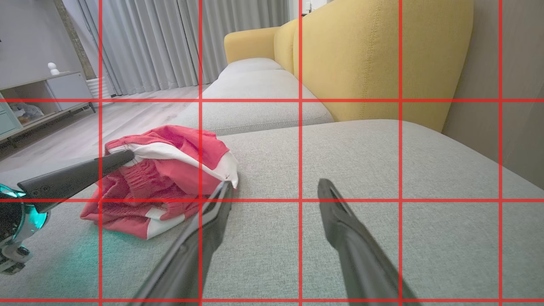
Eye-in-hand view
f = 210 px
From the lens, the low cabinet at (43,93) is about 1964mm away.
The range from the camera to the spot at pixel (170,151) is 206mm.
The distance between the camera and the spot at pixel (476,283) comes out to 165mm.
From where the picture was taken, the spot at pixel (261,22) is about 3140mm away.
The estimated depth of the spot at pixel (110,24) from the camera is 2940mm.
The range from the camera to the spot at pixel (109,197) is 231mm.
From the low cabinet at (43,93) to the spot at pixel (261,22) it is 2835mm.
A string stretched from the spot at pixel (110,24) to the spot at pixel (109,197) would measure 4100mm.
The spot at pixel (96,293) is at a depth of 179mm.
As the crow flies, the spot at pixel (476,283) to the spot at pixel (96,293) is 327mm.
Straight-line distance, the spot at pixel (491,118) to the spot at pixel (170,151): 756mm.
